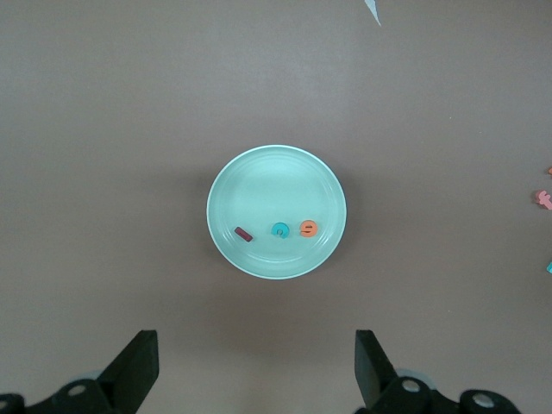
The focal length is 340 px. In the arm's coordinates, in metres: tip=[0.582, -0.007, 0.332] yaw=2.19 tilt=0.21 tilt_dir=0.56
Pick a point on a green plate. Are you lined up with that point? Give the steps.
Green plate: pixel (259, 185)
Spot straight below the gripper: (274, 187)
Gap right in the image ~ -0.022 m
Gap up in the image ~ 0.002 m
Image right, in the arm's axes = (cos(yaw), sin(yaw)) = (cos(2.19), sin(2.19)) = (-0.580, 0.814)
Image up, in the arm's axes = (-sin(yaw), cos(yaw)) = (-0.814, -0.580)
Move = gap right * image right + gap up * image up = -0.022 * (-0.580, 0.814) + 0.002 * (-0.814, -0.580) = (0.011, -0.019) m
New position = tip + move = (0.582, -0.007) + (0.011, -0.019) = (0.593, -0.026) m
Length of the move = sqrt(0.011**2 + (-0.019)**2) = 0.022 m
Lined up (within 0.02 m)? 0.022 >= 0.02, so no
